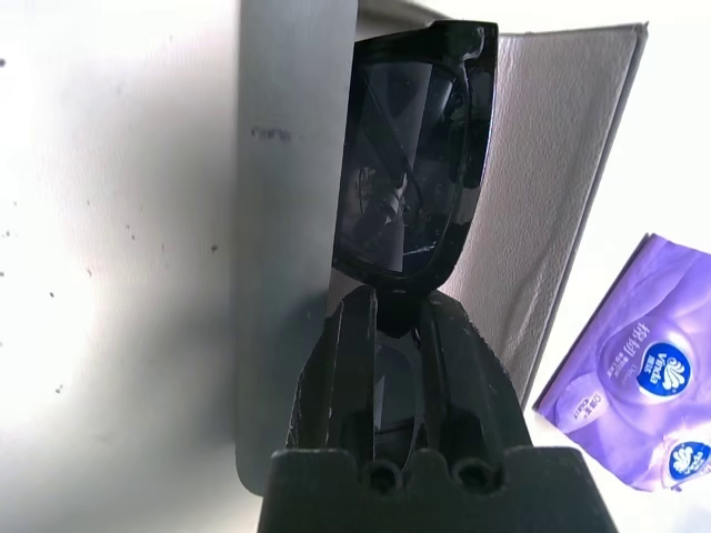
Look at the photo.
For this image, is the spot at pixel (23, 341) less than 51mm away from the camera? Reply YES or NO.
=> NO
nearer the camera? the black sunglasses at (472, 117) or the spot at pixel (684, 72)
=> The black sunglasses at (472, 117)
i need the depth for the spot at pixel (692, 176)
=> About 235mm
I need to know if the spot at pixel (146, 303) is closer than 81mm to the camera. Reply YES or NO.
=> NO
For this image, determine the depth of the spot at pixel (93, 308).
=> About 117mm
